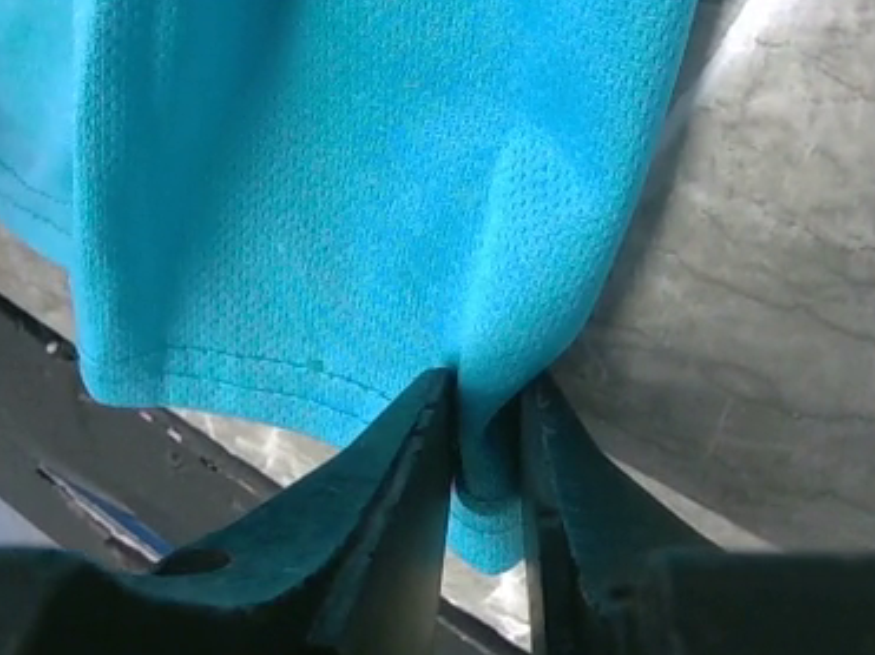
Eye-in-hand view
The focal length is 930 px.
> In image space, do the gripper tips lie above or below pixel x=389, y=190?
Below
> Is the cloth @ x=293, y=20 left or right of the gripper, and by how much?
Left by 27mm
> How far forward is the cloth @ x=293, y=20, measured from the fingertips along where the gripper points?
Roughly 33mm
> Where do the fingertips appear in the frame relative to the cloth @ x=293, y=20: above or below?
Below
